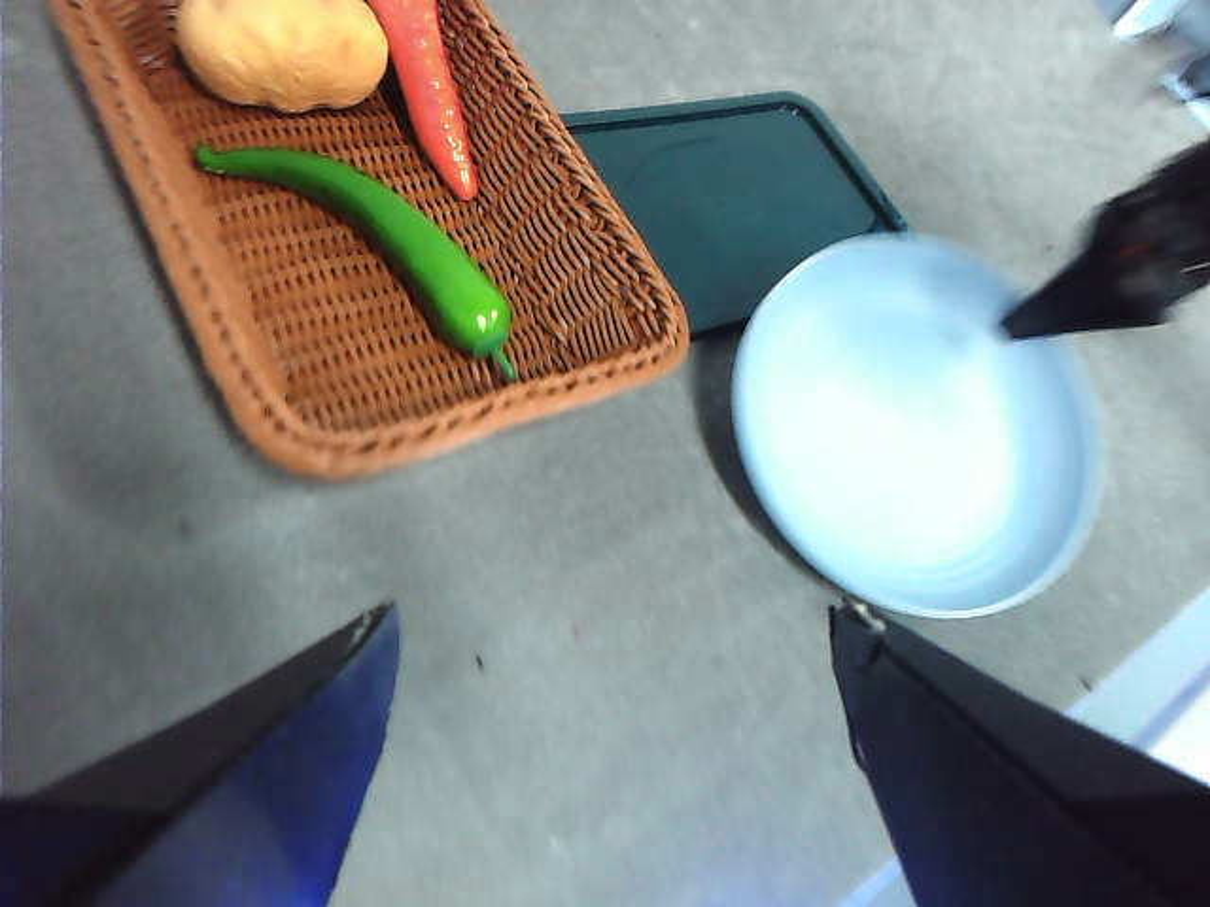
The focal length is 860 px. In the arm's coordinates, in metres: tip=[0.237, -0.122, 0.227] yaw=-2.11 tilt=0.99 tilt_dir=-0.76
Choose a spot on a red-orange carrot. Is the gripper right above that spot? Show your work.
Red-orange carrot: at (418, 33)
Going straight down, the gripper lands at: (426, 856)
Offset right in the image ≈ -0.057 m
Offset up in the image ≈ 0.353 m
Image right, in the arm's axes = (cos(yaw), sin(yaw)) = (cos(-2.11), sin(-2.11)) = (-0.513, -0.858)
Image up, in the arm's axes = (-sin(yaw), cos(yaw)) = (0.858, -0.513)
Move = offset right * image right + offset up * image up = -0.057 * (-0.513, -0.858) + 0.353 * (0.858, -0.513) = (0.332, -0.132) m
Target = tip + move = (0.237, -0.122) + (0.332, -0.132) = (0.569, -0.254) m
Distance to move = sqrt(0.332^2 + (-0.132)^2) = 0.357 m
Lined up (within 0.02 m)? 0.357 >= 0.02, so no
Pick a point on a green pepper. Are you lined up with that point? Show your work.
Green pepper: at (467, 310)
Going straight down, the gripper lands at: (426, 856)
Offset right in the image ≈ -0.015 m, after correcting for the viewing angle (in raw pixels, the point is right of the landing spot)
Offset up in the image ≈ 0.204 m
Image right, in the arm's axes = (cos(yaw), sin(yaw)) = (cos(-2.11), sin(-2.11)) = (-0.513, -0.858)
Image up, in the arm's axes = (-sin(yaw), cos(yaw)) = (0.858, -0.513)
Move = offset right * image right + offset up * image up = -0.015 * (-0.513, -0.858) + 0.204 * (0.858, -0.513) = (0.183, -0.092) m
Target = tip + move = (0.237, -0.122) + (0.183, -0.092) = (0.420, -0.214) m
Distance to move = sqrt(0.183^2 + (-0.092)^2) = 0.205 m
Lined up (within 0.02 m)? 0.205 >= 0.02, so no
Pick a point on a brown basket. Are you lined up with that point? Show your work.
Brown basket: at (333, 376)
Going straight down, the gripper lands at: (426, 856)
Offset right in the image ≈ -0.064 m
Offset up in the image ≈ 0.179 m
Image right, in the arm's axes = (cos(yaw), sin(yaw)) = (cos(-2.11), sin(-2.11)) = (-0.513, -0.858)
Image up, in the arm's axes = (-sin(yaw), cos(yaw)) = (0.858, -0.513)
Move = offset right * image right + offset up * image up = -0.064 * (-0.513, -0.858) + 0.179 * (0.858, -0.513) = (0.186, -0.037) m
Target = tip + move = (0.237, -0.122) + (0.186, -0.037) = (0.423, -0.159) m
Distance to move = sqrt(0.186^2 + (-0.037)^2) = 0.190 m
Lined up (within 0.02 m)? 0.190 >= 0.02, so no
